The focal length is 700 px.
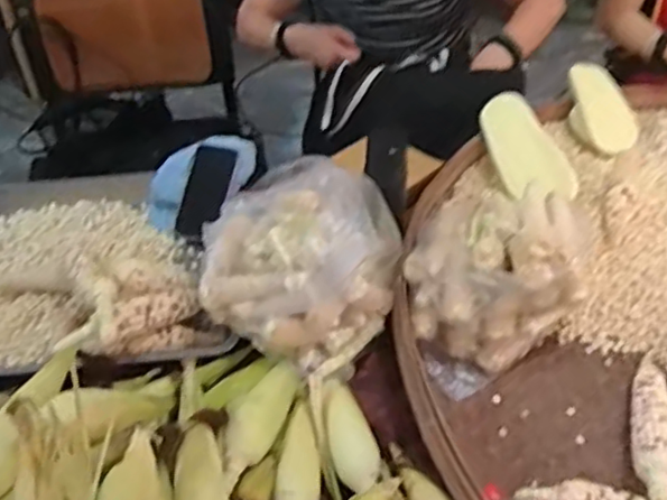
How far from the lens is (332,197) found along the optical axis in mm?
963

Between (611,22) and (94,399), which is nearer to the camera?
(94,399)

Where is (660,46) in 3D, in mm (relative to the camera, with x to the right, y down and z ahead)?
(637, -396, 1350)

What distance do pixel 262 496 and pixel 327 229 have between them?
33.7 cm

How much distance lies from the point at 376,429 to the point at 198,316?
0.993 ft

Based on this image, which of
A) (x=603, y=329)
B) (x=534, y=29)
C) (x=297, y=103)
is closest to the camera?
(x=603, y=329)

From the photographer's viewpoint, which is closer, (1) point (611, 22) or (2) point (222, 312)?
(2) point (222, 312)

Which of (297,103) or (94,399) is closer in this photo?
(94,399)

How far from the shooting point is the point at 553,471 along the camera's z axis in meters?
0.88

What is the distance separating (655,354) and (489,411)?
263 mm

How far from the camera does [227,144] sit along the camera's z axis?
1.22 m

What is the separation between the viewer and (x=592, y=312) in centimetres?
103.3

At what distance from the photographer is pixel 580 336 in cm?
101.5

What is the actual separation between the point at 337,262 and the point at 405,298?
0.13 metres

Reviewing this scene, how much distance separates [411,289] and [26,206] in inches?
27.69

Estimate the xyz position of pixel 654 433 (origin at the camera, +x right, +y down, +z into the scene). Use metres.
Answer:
(0.395, 0.226, 0.854)

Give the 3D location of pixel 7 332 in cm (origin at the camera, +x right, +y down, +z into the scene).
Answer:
(-46.9, 11.9, 102.5)

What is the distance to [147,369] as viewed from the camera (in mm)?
963

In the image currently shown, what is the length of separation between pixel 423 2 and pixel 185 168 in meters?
0.64

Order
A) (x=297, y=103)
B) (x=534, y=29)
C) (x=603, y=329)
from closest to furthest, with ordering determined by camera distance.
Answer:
(x=603, y=329) → (x=534, y=29) → (x=297, y=103)

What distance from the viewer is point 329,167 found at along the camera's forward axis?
1004mm

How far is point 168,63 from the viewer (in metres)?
2.27

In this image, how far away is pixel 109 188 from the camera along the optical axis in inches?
48.84
